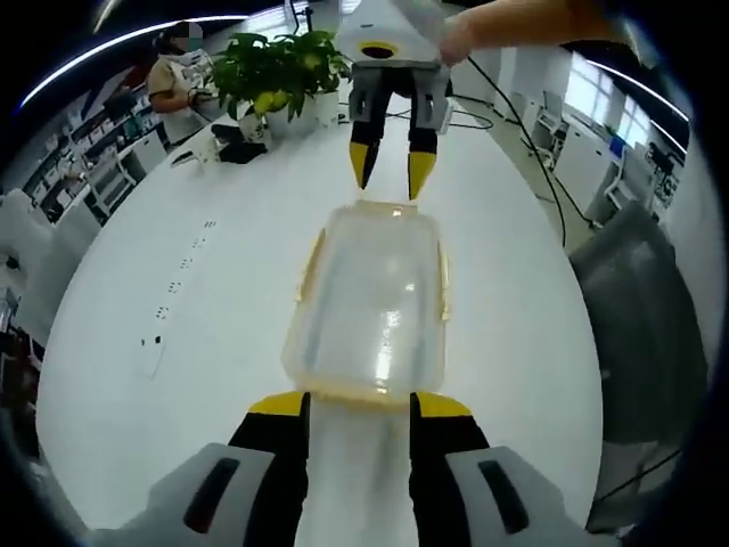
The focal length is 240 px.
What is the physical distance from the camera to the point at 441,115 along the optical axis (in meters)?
0.15

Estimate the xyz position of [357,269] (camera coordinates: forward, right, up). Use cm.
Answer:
(27.5, -0.4, 1.5)

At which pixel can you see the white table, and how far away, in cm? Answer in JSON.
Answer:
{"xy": [195, 307], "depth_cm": 25.1}

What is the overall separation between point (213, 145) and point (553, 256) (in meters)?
0.73

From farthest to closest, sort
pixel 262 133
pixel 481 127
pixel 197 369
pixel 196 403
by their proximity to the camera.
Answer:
pixel 481 127 → pixel 262 133 → pixel 197 369 → pixel 196 403

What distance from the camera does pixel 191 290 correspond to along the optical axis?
265 millimetres

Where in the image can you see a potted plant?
(279,73)

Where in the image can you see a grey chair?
(631, 331)

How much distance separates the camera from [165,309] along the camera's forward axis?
0.819 feet

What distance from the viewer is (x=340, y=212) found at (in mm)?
330

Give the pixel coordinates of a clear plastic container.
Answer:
[370,307]

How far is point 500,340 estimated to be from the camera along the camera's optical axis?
8.58 inches

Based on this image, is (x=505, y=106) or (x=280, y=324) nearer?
(x=280, y=324)

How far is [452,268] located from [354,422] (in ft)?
0.65

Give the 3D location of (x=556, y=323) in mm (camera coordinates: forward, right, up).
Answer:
(222, 243, -50)

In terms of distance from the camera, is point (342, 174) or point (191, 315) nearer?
point (191, 315)

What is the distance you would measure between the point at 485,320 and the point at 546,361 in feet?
0.30

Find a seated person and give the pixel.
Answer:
[175, 68]

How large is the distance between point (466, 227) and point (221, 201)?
418mm

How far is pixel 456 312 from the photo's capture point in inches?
9.42

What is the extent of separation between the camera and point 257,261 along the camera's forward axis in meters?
0.29

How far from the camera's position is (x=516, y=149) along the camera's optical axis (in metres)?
2.30
